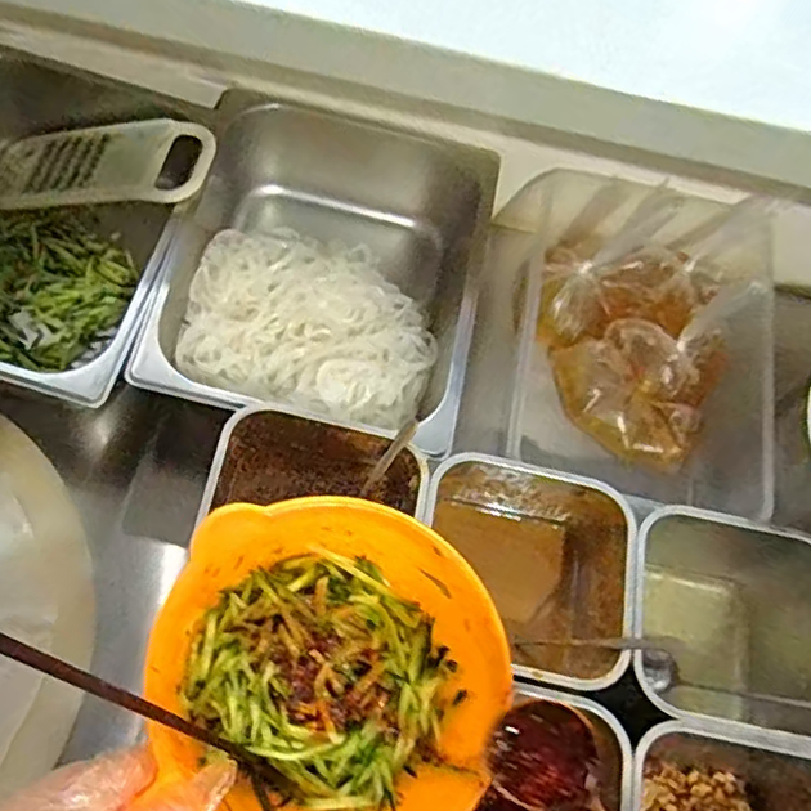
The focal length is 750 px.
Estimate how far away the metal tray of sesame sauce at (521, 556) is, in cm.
58.2
